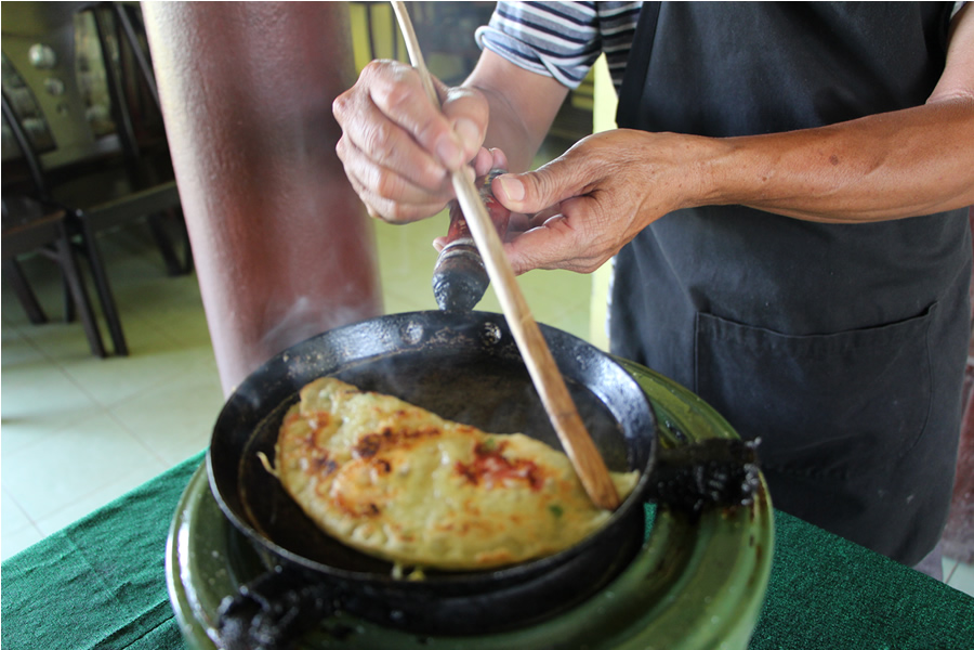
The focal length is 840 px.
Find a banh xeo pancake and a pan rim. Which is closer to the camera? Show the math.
Banh xeo pancake: pixel (429, 484), depth ≈ 52.3 cm
Pan rim: pixel (434, 574), depth ≈ 46.6 cm
Depths: 46.6 < 52.3
Answer: pan rim
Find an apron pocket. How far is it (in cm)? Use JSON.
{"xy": [818, 393], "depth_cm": 72.4}
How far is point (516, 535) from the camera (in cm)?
48.4
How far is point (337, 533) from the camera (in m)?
0.495
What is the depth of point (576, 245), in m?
0.588
